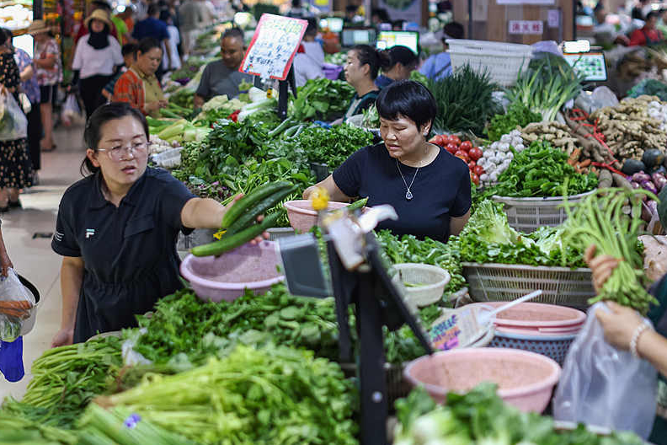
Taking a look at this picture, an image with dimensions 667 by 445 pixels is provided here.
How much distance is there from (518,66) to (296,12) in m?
11.5

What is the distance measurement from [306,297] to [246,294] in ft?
1.09

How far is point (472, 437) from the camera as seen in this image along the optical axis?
159 cm

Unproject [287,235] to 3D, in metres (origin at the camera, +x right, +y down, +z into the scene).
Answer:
(-0.19, 0.05, 3.42)

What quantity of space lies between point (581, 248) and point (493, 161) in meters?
2.43

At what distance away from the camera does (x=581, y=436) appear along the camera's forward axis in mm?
1637

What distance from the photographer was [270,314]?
7.54 feet

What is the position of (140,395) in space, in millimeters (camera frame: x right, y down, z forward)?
(-432, 387, 1848)

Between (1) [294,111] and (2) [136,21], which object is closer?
(1) [294,111]

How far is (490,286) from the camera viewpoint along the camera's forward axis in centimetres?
307

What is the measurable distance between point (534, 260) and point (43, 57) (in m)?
9.38

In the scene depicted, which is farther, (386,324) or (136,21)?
(136,21)

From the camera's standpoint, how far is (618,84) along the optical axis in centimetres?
1035

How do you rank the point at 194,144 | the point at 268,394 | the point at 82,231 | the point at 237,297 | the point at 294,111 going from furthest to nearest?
the point at 294,111, the point at 194,144, the point at 82,231, the point at 237,297, the point at 268,394

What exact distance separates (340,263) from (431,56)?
5822 mm

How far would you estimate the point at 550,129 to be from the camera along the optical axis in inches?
207

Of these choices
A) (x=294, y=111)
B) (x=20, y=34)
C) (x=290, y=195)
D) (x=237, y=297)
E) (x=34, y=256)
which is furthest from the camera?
(x=20, y=34)

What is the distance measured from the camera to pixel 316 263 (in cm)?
202

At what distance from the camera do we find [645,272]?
9.66ft

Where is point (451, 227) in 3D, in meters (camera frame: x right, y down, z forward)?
(0.53, 0.02, 3.69)

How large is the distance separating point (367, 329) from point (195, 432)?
44 centimetres

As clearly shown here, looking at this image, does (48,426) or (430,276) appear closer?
(48,426)

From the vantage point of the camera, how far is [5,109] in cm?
782
